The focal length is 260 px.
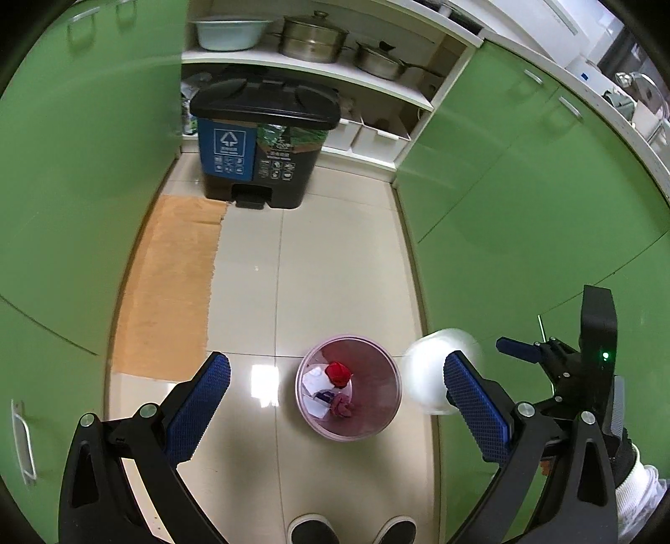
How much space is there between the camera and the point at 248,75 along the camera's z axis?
579 mm

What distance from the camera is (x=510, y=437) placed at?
2.17 inches

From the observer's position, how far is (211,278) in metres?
0.665

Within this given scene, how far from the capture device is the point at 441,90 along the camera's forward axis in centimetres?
69.3

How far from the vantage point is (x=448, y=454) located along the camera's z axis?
56.2cm

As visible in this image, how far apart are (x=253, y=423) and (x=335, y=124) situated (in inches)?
30.77

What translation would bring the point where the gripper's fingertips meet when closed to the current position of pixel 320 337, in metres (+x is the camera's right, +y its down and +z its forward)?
(-0.048, 0.113, 0.563)

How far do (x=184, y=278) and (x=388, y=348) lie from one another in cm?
62.8

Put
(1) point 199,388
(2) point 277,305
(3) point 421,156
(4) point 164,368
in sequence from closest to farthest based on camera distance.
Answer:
(1) point 199,388
(4) point 164,368
(2) point 277,305
(3) point 421,156

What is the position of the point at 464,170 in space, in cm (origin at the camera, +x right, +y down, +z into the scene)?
(36.8, -33.1, 63.0)

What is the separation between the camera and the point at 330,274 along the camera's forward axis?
79.2cm

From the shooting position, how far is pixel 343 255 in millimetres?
839

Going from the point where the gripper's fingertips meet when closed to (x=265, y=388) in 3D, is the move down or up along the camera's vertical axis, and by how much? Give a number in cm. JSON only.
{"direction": "down", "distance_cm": 22.5}

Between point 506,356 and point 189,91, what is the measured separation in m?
1.237

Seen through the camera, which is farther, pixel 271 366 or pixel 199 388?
pixel 271 366

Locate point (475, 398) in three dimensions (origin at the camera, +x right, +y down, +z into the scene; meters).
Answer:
(0.050, 0.041, 0.077)

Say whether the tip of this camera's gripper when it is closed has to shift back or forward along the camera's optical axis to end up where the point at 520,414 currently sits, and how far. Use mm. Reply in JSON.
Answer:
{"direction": "back", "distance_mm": 71}

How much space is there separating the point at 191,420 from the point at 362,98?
1.267 metres

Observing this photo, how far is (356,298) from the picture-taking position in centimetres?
78.4

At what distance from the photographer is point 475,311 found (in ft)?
1.906

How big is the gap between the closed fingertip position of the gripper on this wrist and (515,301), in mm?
507

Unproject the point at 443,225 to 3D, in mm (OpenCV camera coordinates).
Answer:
(326, -180, 731)

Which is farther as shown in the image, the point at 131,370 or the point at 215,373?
the point at 131,370

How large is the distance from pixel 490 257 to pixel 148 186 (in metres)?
1.007

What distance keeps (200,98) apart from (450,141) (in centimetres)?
75.1

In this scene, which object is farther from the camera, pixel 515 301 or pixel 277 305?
pixel 277 305

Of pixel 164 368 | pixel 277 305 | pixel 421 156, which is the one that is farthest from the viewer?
pixel 421 156
